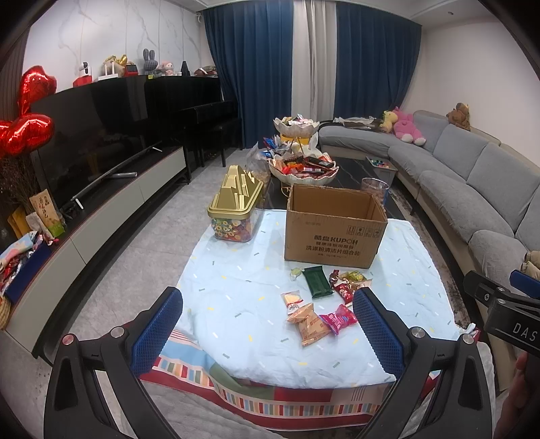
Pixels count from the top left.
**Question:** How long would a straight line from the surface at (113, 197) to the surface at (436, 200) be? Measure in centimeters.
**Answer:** 197.7 cm

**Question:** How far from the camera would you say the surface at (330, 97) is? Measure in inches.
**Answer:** 89.9 in

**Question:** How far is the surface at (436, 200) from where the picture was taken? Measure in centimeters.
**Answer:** 96.7 cm

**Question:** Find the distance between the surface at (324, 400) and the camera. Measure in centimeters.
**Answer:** 33.9 cm

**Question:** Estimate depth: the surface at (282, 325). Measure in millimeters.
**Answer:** 383 mm

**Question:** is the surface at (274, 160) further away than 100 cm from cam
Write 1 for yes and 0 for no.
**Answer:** 0

